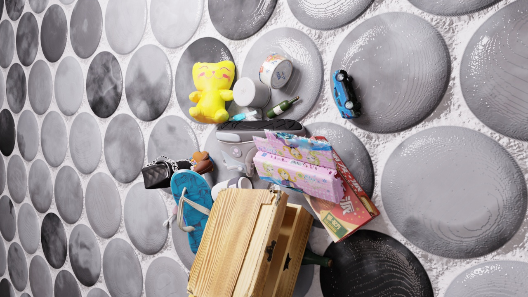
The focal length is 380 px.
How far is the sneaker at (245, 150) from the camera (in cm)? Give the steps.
Opposite edges: (215, 137), (306, 132)
True span across the line of sight ≈ 24.5 cm
Apparent span = √((306 - 215)² + (137 - 132)²) = 91 px
Depth = focal length × true span / apparent span = 380 × 24.5 / 91 = 102.3 cm
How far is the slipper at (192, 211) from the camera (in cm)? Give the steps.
Opposite edges: (179, 169), (196, 253)
True span across the line of sight ≈ 25.5 cm
Apparent span = √((196 - 179)² + (253 - 169)²) = 86 px
Depth = focal length × true span / apparent span = 380 × 25.5 / 86 = 112.7 cm
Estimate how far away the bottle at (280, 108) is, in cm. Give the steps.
Opposite edges: (267, 116), (299, 96)
True span across the line of sight ≈ 10.1 cm
Apparent span = √((299 - 267)² + (116 - 96)²) = 38 px
Depth = focal length × true span / apparent span = 380 × 10.1 / 38 = 101.0 cm
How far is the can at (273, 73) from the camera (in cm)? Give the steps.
Opposite edges: (284, 57), (266, 85)
True span across the line of sight ≈ 8.7 cm
Apparent span = √((284 - 266)² + (85 - 57)²) = 33 px
Depth = focal length × true span / apparent span = 380 × 8.7 / 33 = 100.2 cm
